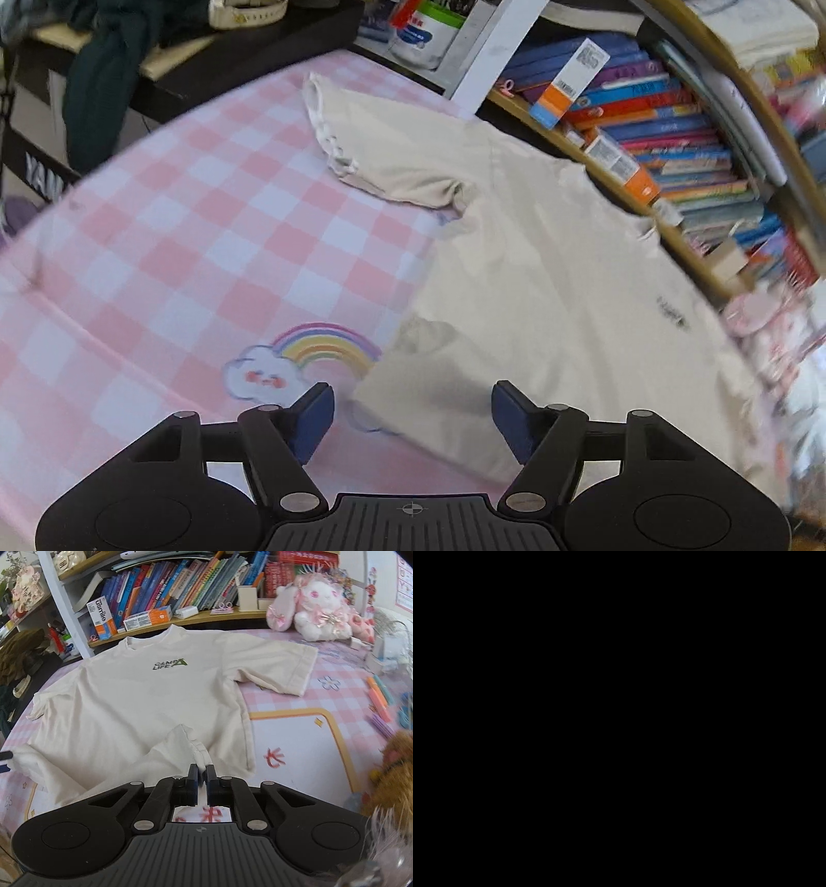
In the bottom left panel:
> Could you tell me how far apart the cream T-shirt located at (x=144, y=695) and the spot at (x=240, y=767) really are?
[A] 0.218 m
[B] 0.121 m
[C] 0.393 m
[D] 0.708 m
A
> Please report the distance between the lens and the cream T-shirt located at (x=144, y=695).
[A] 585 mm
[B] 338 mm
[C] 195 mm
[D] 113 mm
B
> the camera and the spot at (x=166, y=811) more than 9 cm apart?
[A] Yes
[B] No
B
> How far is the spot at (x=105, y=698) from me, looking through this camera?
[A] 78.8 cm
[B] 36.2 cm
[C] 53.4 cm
B
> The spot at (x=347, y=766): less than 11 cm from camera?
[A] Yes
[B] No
B
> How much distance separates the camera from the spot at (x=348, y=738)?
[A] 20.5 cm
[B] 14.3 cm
A
